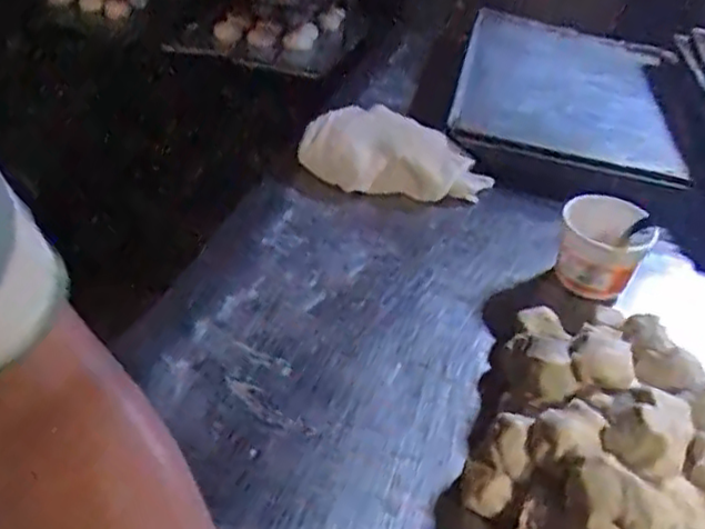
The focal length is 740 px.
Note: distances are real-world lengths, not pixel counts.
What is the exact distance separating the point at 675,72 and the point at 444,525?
831 mm

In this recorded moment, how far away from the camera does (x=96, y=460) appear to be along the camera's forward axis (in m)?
0.325

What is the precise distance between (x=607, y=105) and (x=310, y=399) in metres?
0.800

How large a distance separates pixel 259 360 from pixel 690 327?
1.683ft

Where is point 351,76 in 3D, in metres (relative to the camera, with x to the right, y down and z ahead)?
(-0.002, -0.331, 1.304)

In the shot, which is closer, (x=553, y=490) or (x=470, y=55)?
(x=553, y=490)

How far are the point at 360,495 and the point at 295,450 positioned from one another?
61 millimetres

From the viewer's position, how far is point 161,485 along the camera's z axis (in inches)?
12.87

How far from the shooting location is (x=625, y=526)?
46.0cm

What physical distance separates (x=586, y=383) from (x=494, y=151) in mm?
397

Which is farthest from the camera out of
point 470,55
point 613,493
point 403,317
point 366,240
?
point 470,55

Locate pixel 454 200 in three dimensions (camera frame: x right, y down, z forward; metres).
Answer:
(0.123, -0.077, 0.890)

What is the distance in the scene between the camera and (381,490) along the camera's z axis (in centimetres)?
54.9

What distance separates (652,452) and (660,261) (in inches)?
14.99

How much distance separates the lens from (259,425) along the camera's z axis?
0.585 meters

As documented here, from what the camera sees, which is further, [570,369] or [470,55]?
[470,55]

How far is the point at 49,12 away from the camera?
4.642 ft

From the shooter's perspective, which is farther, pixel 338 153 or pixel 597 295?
pixel 338 153

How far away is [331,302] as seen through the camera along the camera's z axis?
727mm

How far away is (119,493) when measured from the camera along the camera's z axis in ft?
1.055

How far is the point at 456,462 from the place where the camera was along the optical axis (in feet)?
1.895

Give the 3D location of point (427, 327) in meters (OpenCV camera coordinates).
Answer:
(0.072, 0.060, 0.706)

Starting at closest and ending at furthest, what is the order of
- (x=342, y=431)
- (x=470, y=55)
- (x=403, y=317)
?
1. (x=342, y=431)
2. (x=403, y=317)
3. (x=470, y=55)
